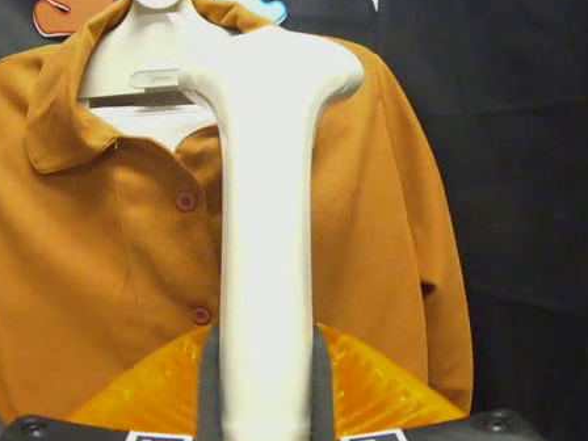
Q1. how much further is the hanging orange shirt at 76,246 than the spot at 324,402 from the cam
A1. 19.7cm.

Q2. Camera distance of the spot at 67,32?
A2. 74.8cm.

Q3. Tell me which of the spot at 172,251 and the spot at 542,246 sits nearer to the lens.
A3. The spot at 172,251.

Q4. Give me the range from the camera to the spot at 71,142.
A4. 27.9cm.

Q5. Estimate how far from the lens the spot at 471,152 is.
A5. 80.4cm.

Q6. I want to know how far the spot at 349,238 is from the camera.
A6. 34.4cm.

